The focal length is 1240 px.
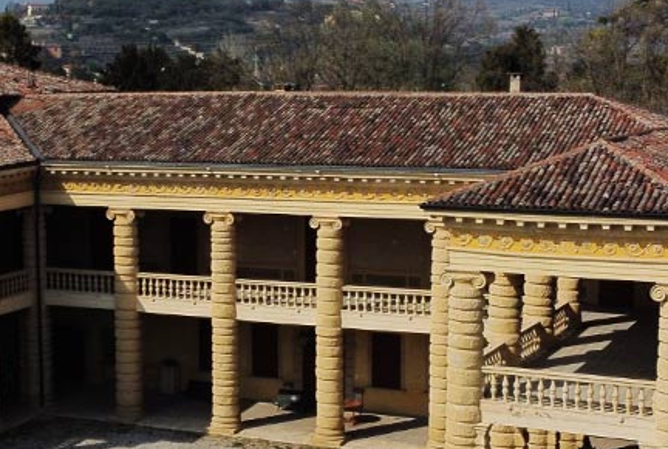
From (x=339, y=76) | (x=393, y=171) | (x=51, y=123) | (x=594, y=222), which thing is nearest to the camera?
(x=594, y=222)

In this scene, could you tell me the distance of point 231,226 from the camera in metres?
36.7

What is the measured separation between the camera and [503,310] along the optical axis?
29675 millimetres

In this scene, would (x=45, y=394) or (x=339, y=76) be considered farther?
(x=339, y=76)

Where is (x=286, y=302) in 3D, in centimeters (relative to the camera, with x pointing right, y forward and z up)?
(-141, 3710, -233)

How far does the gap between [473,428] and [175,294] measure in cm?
1465

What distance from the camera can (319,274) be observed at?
119 ft

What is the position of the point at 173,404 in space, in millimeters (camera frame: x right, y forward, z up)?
(-5337, 41039, -6027)

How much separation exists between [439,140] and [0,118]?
1513cm

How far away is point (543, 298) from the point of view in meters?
32.2

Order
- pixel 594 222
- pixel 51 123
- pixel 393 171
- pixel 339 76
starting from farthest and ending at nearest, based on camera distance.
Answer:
pixel 339 76, pixel 51 123, pixel 393 171, pixel 594 222

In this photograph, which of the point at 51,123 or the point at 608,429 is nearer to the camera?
the point at 608,429

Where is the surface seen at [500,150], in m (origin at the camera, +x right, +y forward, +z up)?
(4.44, 34.24, 1.96)

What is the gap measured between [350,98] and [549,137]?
275 inches

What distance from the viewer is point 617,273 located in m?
24.5

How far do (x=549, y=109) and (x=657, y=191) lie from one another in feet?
40.0

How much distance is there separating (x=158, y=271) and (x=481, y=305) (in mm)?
17720

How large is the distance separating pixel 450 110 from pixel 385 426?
987 centimetres

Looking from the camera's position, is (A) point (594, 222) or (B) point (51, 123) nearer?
(A) point (594, 222)

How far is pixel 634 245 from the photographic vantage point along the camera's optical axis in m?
24.3

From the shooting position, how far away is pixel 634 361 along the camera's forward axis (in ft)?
94.9

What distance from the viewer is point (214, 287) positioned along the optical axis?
122 ft

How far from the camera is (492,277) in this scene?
26.3 meters
